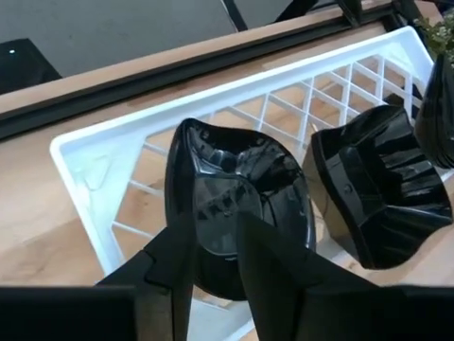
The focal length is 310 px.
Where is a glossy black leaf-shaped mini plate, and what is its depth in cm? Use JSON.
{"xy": [379, 195], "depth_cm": 21.6}
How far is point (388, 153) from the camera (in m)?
0.22
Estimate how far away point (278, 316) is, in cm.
6.9
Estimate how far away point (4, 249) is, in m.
0.27
